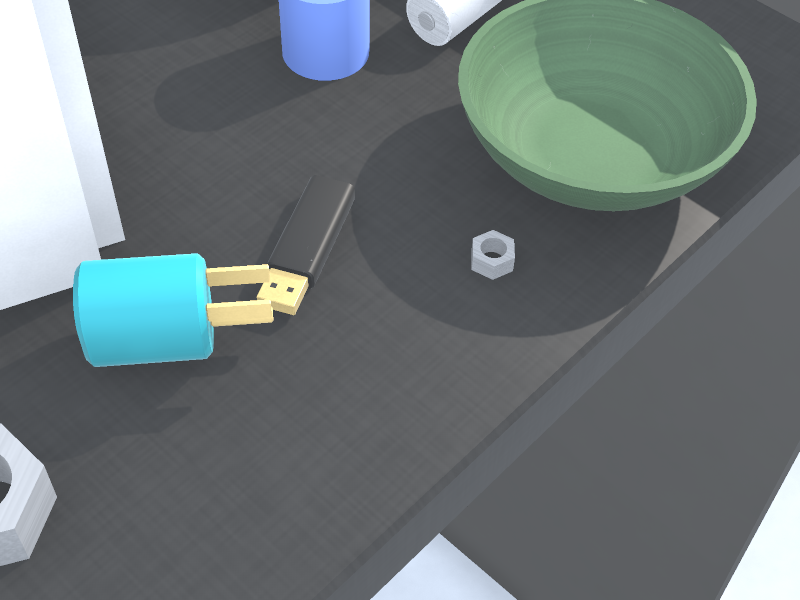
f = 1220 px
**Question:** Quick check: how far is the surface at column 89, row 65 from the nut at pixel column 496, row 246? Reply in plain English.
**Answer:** ~16.4 cm

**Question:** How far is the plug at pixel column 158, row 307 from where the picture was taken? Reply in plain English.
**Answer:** The depth is 33.2 cm.

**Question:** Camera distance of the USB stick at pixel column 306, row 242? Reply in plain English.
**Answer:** Roughly 37.4 cm from the viewpoint.

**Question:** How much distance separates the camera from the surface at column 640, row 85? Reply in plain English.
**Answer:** Somewhere near 42.2 cm.

